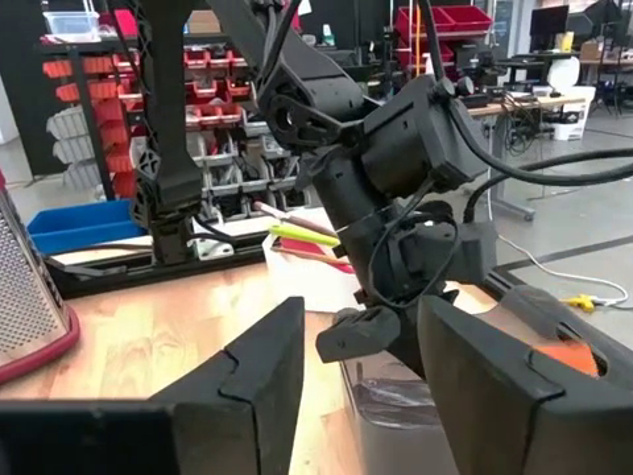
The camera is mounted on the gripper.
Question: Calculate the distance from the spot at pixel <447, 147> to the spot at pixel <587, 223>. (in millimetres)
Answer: 2997 millimetres

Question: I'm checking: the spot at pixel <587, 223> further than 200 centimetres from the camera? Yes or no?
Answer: Yes

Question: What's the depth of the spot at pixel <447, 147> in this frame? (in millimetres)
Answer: 266 millimetres

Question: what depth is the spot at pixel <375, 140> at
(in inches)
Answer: 11.8 inches

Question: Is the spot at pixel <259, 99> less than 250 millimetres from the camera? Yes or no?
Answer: No

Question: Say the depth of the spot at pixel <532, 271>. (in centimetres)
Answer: 222.9 centimetres

